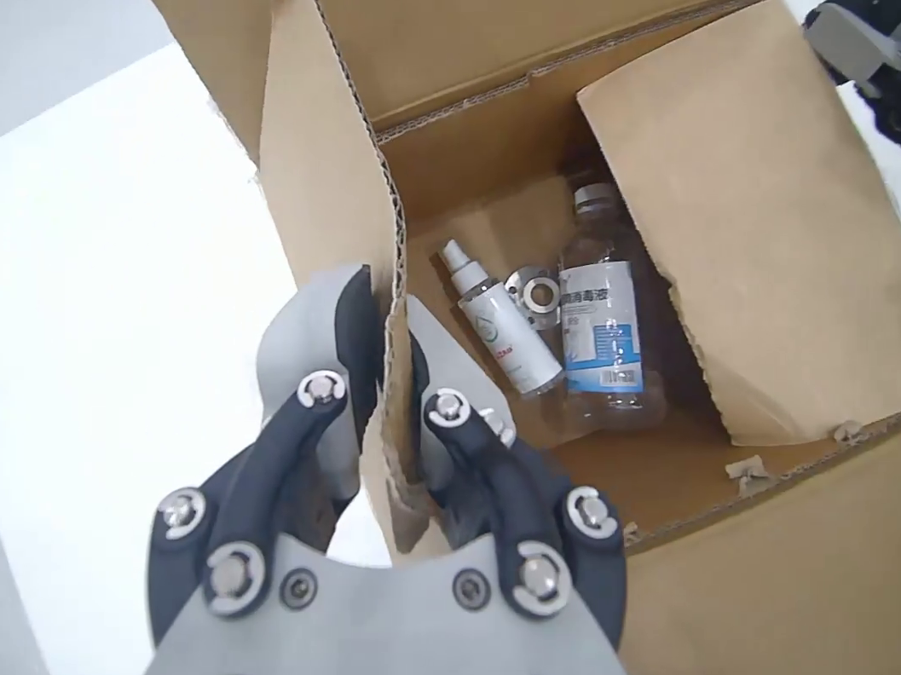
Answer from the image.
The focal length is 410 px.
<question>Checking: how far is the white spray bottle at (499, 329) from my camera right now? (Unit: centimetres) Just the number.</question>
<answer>31.1</answer>
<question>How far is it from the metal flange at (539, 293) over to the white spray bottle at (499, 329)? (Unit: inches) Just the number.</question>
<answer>2.4</answer>
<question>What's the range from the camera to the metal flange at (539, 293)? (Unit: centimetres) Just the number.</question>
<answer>34.3</answer>
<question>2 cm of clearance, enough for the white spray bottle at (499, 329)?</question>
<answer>no</answer>
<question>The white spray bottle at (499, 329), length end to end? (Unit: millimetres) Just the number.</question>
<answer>137</answer>
